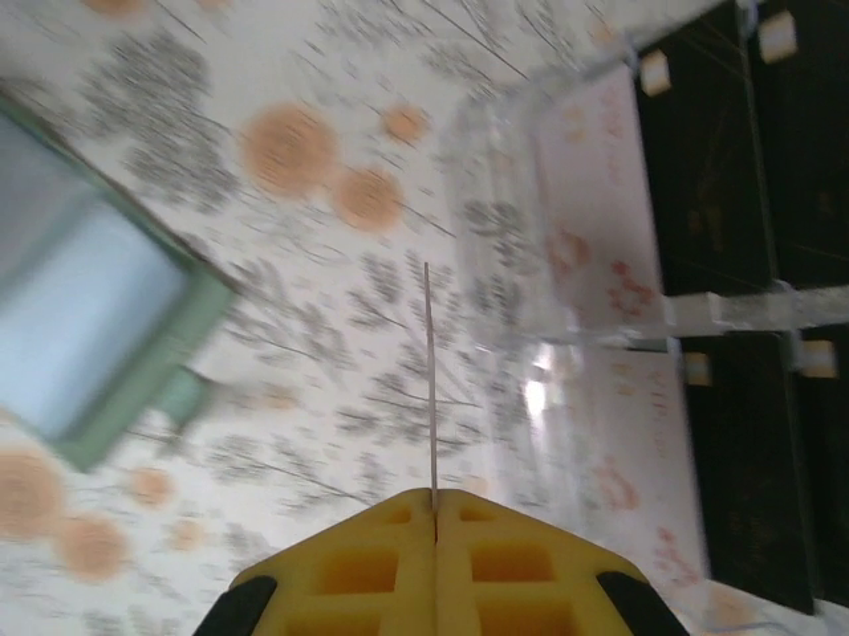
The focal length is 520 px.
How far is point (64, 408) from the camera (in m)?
0.225
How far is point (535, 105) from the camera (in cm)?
23.8
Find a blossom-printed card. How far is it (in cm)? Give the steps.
Position in the image: (590, 166)
Endpoints: (580, 89), (611, 324)
Size in pixels = sqrt((611 - 580)^2 + (324 - 89)^2) = 237 px
Real size ≈ 8.4 cm
Distance from the camera = focal length * real size / size in pixels = 520 * 8.4 / 237 = 18.4 cm
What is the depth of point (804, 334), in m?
0.151
